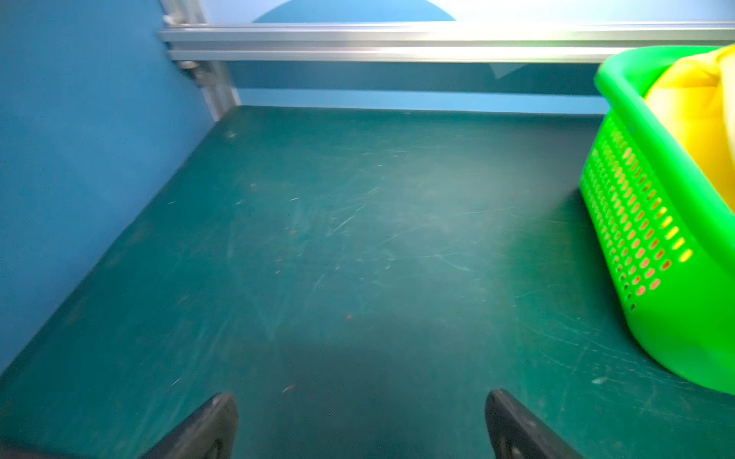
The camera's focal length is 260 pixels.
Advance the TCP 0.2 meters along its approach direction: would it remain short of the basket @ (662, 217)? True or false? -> False
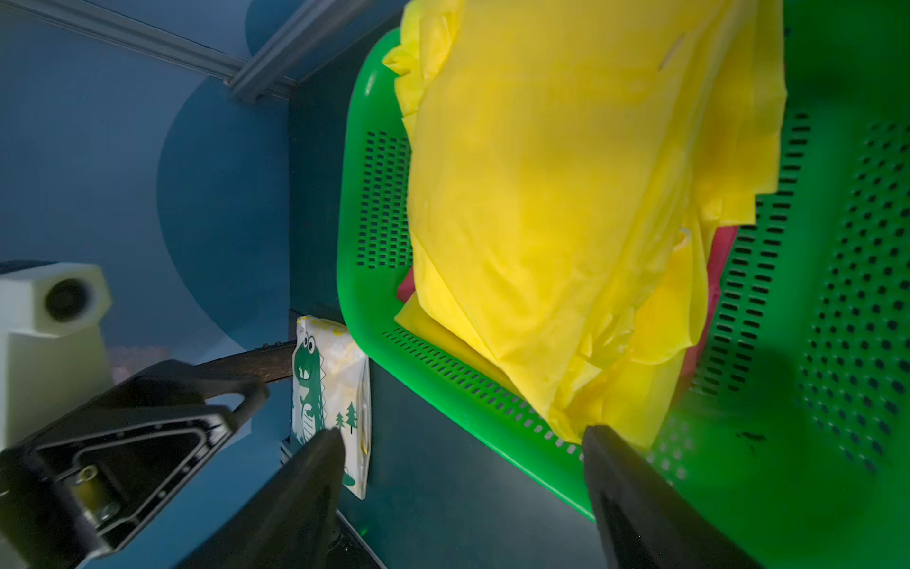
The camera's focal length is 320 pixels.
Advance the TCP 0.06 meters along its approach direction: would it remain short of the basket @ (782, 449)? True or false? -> False
